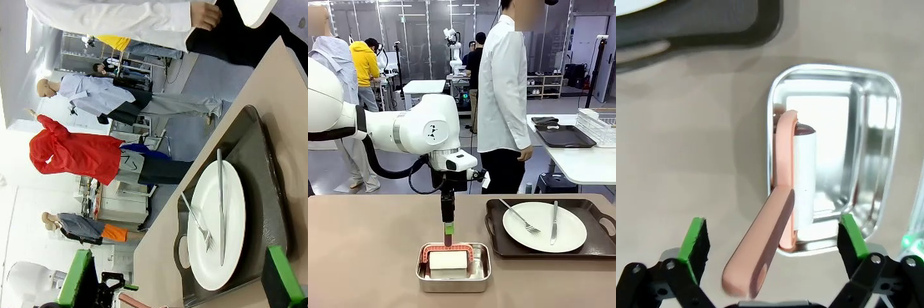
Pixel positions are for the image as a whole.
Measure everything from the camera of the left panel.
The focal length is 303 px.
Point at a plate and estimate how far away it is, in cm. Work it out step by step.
Pixel: (215, 225)
Endpoints: (213, 289), (218, 180)
Size in the image = sqrt((218 - 213)^2 + (289 - 180)^2) = 109 px
Real size: about 21.7 cm
Depth = focal length * real size / size in the image = 303 * 21.7 / 109 = 60.3 cm
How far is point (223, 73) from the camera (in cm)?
272.2
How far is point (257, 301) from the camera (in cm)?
44.7
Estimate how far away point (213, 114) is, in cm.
274.4
